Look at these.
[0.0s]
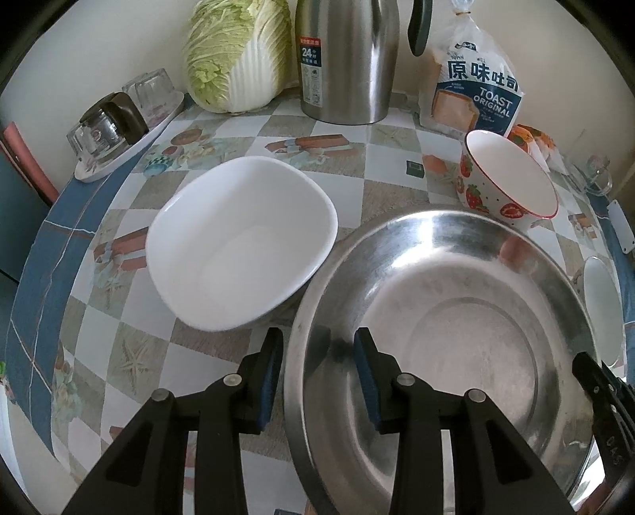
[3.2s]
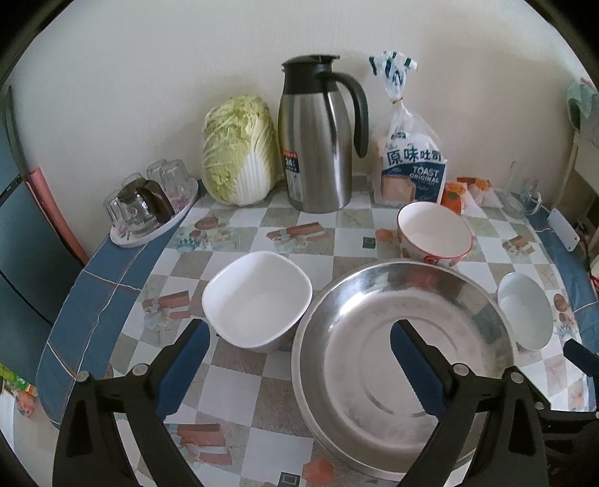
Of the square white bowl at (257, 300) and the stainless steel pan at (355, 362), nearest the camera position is the stainless steel pan.
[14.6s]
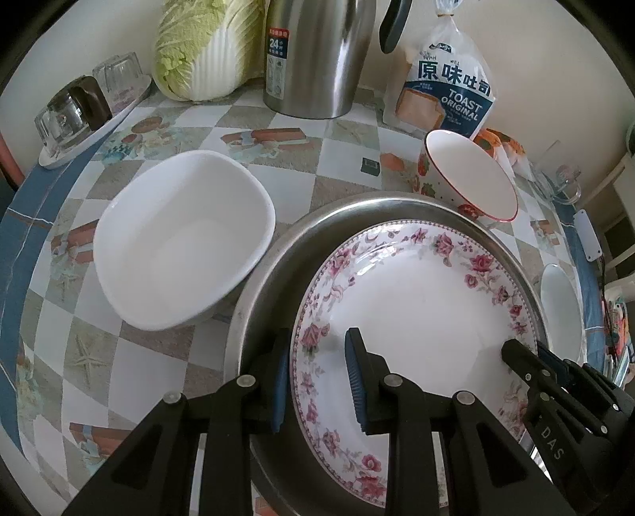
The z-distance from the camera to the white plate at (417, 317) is 148 mm.
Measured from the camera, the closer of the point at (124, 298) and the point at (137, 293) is the point at (124, 298).
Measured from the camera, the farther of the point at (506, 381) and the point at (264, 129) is the point at (264, 129).
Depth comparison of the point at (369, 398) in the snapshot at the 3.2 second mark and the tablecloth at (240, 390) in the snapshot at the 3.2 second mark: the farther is the tablecloth at (240, 390) in the snapshot at the 3.2 second mark.
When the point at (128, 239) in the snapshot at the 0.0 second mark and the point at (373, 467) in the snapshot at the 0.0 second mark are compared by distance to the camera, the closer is the point at (373, 467) in the snapshot at the 0.0 second mark.
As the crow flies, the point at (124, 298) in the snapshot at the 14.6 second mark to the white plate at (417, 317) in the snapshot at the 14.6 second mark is 176 mm.
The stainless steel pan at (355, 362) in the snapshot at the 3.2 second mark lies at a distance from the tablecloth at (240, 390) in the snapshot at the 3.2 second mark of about 130 mm.
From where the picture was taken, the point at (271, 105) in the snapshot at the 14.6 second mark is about 261 mm away.
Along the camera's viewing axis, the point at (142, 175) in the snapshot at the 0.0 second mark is 245 mm out.
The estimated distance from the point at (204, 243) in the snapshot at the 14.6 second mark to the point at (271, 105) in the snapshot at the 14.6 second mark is 214 mm.
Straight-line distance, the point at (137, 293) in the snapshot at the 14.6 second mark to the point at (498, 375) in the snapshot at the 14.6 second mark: 253 mm.
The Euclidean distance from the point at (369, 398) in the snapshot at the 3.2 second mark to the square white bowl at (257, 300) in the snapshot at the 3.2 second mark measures 182 mm.
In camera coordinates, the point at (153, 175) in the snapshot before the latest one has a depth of 473 mm.
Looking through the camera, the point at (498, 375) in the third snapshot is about 130 mm away.
